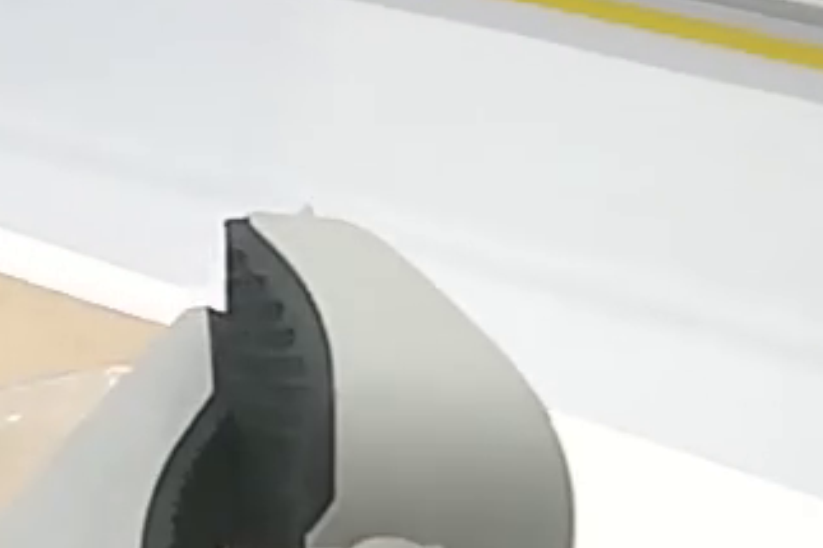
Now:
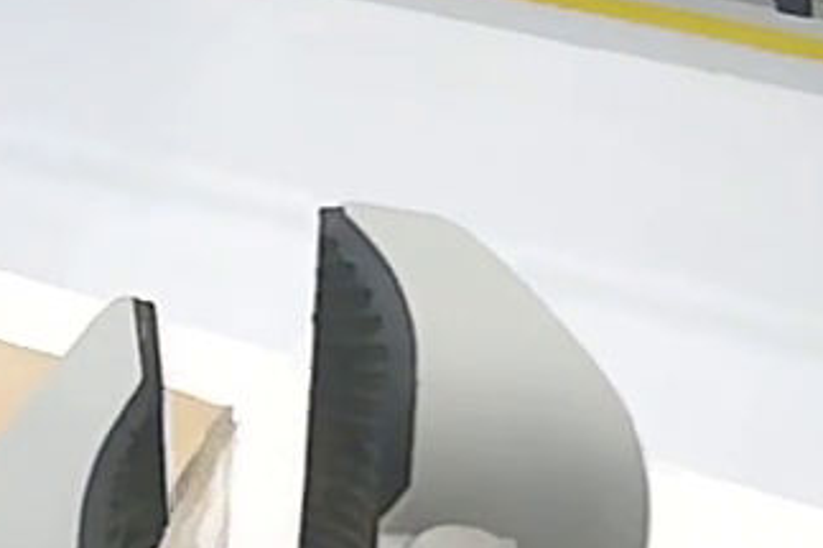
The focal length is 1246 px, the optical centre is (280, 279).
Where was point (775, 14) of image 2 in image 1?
out of view
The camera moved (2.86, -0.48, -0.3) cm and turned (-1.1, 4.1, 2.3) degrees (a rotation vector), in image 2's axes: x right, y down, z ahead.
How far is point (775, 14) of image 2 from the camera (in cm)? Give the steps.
Match in image 1: out of view, so can't triangulate
Depth by eye ≈ 220.1 cm
